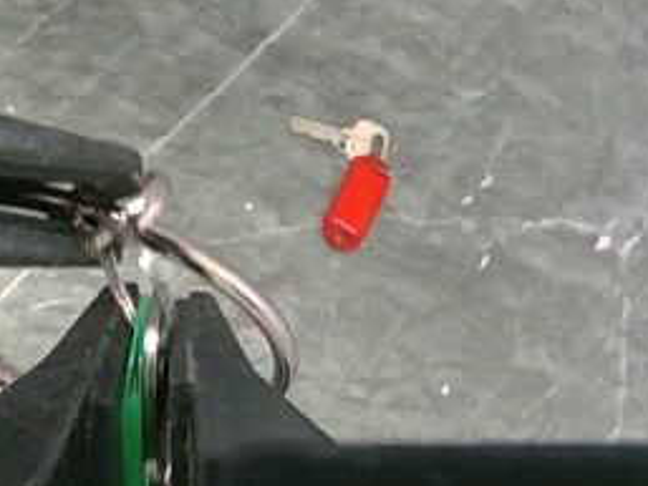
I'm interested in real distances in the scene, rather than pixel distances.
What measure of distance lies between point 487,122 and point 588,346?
128 mm

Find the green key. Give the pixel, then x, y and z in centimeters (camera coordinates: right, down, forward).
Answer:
[139,462], at (-2.2, 2.6, 11.5)

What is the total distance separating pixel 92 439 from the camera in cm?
9.0

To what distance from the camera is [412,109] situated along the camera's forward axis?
496mm

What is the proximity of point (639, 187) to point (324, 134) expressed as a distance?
18.9 cm

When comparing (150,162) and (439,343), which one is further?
(439,343)

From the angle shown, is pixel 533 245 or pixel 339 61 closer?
pixel 339 61

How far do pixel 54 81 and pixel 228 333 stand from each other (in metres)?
0.325

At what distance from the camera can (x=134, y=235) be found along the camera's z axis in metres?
0.136

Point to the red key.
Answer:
(354, 197)

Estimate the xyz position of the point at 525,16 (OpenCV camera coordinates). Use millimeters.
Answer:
(104, -119, 530)

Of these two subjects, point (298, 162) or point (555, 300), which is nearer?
point (298, 162)

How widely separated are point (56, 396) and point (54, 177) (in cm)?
4.5

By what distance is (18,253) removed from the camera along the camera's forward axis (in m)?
0.130

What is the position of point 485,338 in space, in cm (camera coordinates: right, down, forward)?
(7.8, 4.7, 50.8)

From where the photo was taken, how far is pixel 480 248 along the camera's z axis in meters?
0.509

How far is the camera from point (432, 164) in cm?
50.0

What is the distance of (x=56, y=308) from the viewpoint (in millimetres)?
414

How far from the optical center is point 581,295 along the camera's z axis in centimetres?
53.5

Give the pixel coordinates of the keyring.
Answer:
(245, 285)
